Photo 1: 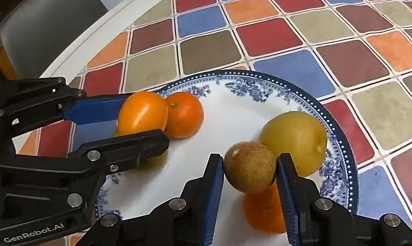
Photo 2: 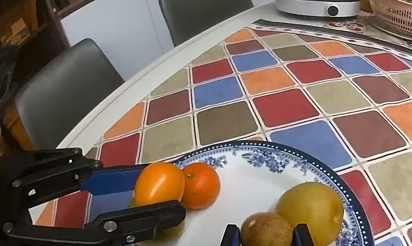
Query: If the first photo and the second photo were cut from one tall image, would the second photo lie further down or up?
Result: up
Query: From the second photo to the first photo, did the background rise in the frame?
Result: yes
